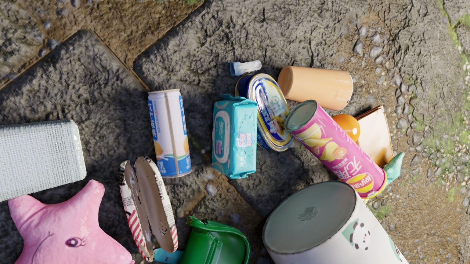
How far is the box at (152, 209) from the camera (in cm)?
52.5
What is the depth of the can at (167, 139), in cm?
53.0
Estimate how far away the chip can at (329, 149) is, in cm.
60.0
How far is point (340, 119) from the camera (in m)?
0.623
